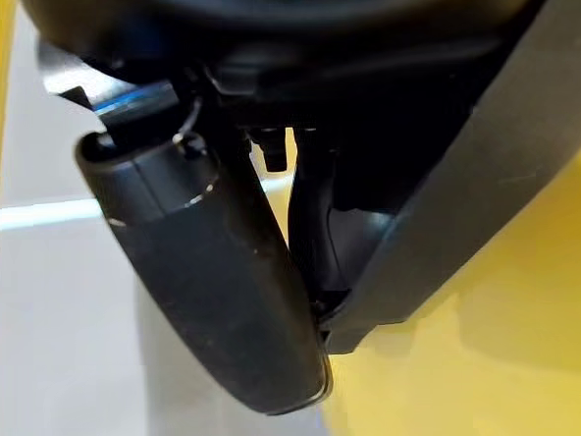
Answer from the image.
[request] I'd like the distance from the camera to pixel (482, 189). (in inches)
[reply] 2.7
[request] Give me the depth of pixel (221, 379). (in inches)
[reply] 3.0
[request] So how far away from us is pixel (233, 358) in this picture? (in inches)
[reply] 2.8
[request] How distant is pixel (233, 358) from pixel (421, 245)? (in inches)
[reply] 2.2
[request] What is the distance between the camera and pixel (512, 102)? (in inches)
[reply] 2.3
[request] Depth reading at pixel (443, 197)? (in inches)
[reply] 2.7
